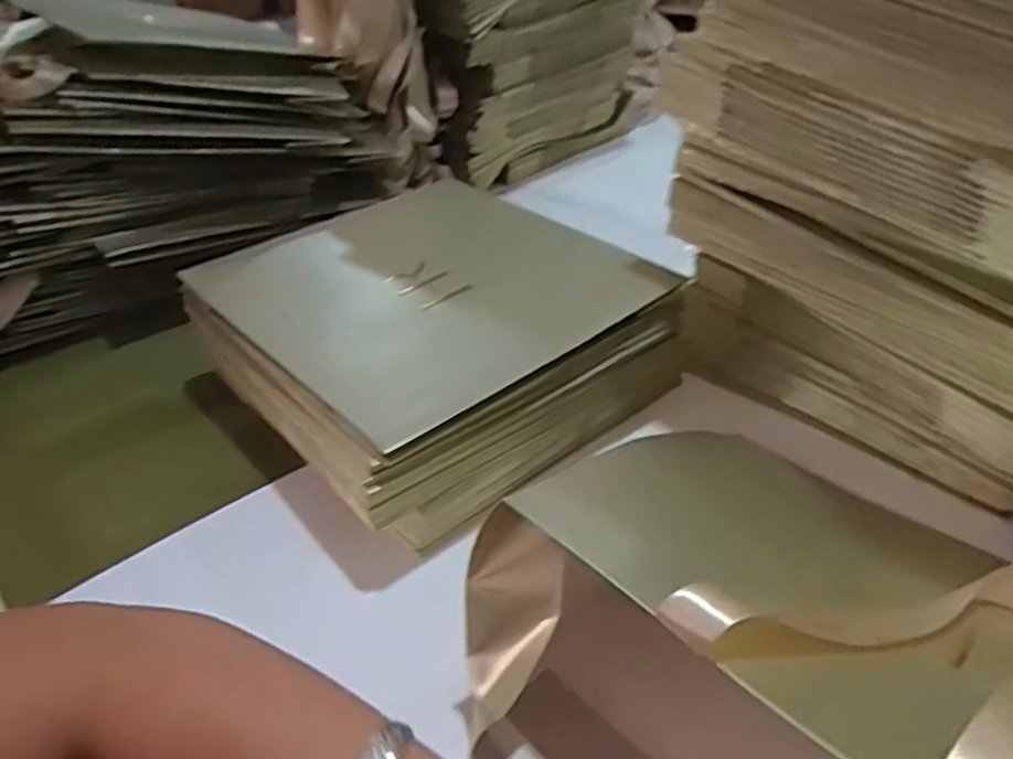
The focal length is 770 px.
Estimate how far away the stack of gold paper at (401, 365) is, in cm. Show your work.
Edges: (336, 493), (674, 271)
True size ≈ 33.7 cm
Apparent size = √((674 - 336)² + (493 - 271)²) = 404 px
Distance = focal length · true size / apparent size = 770 · 33.7 / 404 = 64.2 cm
